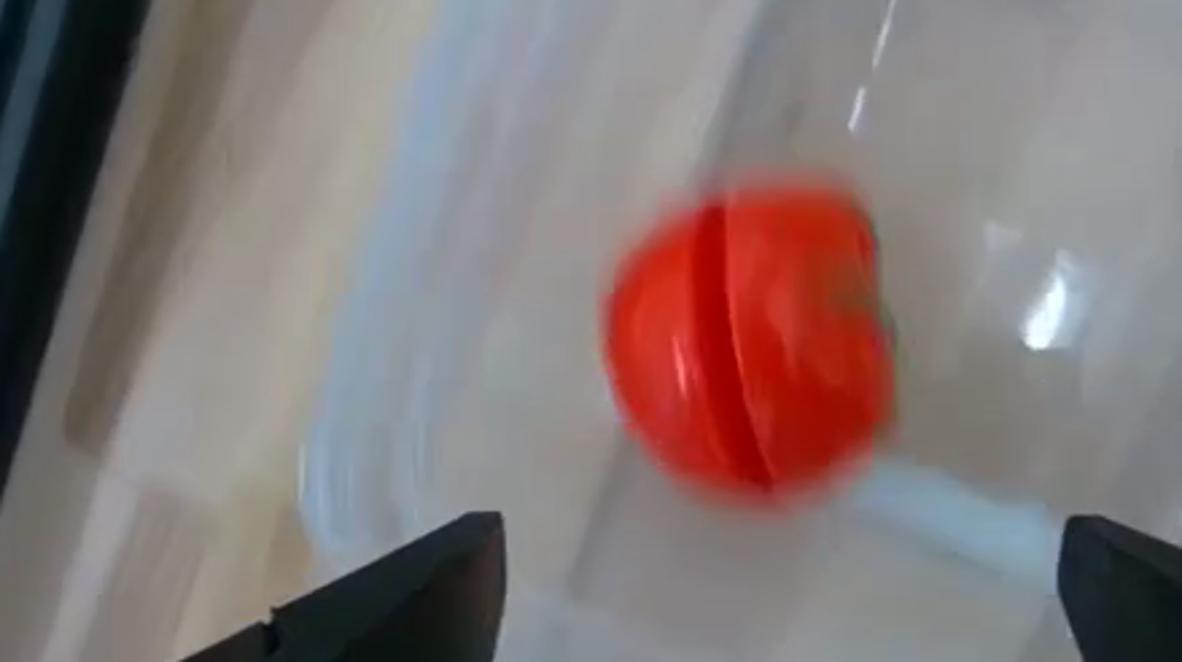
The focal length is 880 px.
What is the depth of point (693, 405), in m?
0.159
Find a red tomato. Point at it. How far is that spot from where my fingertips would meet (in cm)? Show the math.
Where the fingertips would meet: pixel (788, 551), depth ~ 11.0 cm
Red tomato: pixel (749, 340), depth ~ 15.5 cm
Forward = object depth - fingertip depth = 15.5 - 11.0 = 4.5 cm
Right of the fingertips ~ -0.3 cm
Down from the fingertips ~ -2.9 cm
Straight-line distance = sqrt(forward**2 + right**2 + down**2) = sqrt(4.5**2 + (-0.3)**2 + (-2.9)**2) = 5.4 cm
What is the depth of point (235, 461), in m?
0.225
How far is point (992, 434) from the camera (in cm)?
20.0
